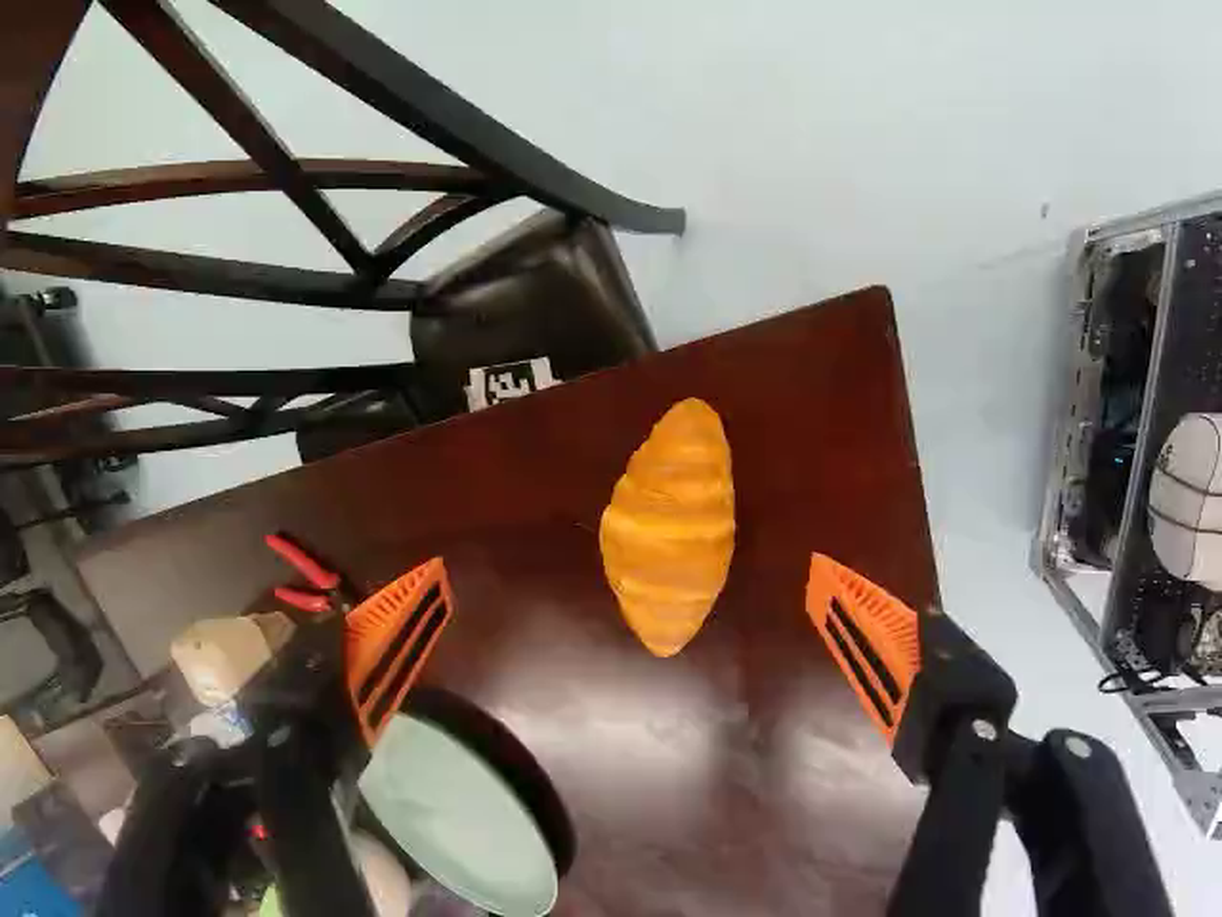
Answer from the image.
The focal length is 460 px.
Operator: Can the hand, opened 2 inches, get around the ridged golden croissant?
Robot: no
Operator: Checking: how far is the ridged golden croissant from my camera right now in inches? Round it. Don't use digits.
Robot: eight inches
